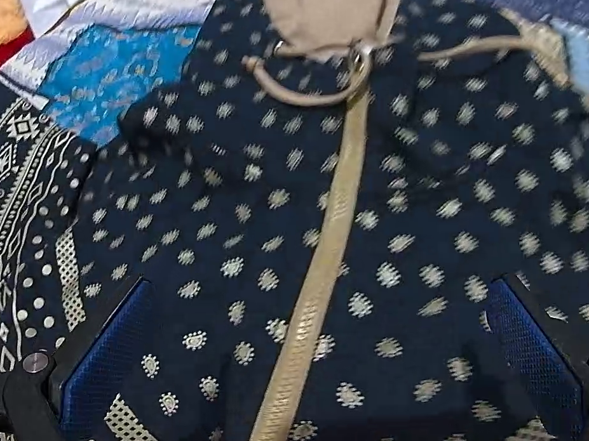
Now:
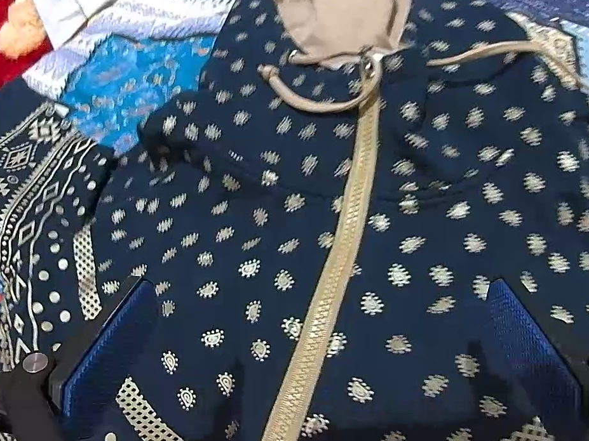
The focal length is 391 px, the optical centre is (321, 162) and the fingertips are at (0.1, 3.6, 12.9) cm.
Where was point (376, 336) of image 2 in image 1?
[365, 339]
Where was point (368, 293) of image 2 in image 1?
[357, 294]
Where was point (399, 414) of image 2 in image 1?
[390, 419]
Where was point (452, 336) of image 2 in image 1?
[444, 339]
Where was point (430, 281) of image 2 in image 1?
[420, 282]
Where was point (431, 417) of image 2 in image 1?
[423, 422]
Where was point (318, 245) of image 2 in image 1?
[303, 243]
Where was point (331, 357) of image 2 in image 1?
[318, 361]
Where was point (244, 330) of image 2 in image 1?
[228, 333]
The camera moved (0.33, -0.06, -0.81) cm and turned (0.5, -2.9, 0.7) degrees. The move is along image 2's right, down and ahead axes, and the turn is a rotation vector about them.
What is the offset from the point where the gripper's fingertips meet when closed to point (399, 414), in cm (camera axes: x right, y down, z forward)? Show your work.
In image 1: (390, 419)
Lens distortion: large, but it has little effect on this depth
Corrected for the turn = (390, 419) rotated by (-0.5, 2.9, -0.7) degrees = (414, 426)
Shift in x = 414 - 399 = 15 px
Pixels from centre = 414 - 321 = 93 px
Depth = (focal length × move right - pixels from centre × move ahead) / shift = (391 × 0.33 - 93 × (-0.81)) / 15 = (129.03 - (-75.33)) / 15 = 204.36 / 15 = 13.6 cm
Right of the camera ≈ 3.3 cm
Down from the camera ≈ 10.5 cm
Offset = (right, down, depth) - fingertips = (3.3, 10.5, 13.6) - (0.1, 3.6, 12.9) = (3.2, 6.9, 0.7) cm
Is that point where the fingertips would close? no
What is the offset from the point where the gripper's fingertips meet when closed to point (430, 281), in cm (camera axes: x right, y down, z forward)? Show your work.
In image 1: (420, 282)
Lens distortion: small
Corrected for the turn = (420, 282) rotated by (-0.5, 2.9, -0.7) degrees = (443, 286)
Shift in x = 443 - 430 = 13 px
Pixels from centre = 443 - 321 = 122 px
Depth = (focal length × move right - pixels from centre × move ahead) / shift = (391 × 0.33 - 122 × (-0.81)) / 13 = (129.03 - (-98.82)) / 13 = 227.85 / 13 = 17.5 cm
Right of the camera ≈ 5.2 cm
Down from the camera ≈ 5.6 cm
Offset = (right, down, depth) - fingertips = (5.2, 5.6, 17.5) - (0.1, 3.6, 12.9) = (5.1, 2.0, 4.6) cm
Is that point where the fingertips would close? no
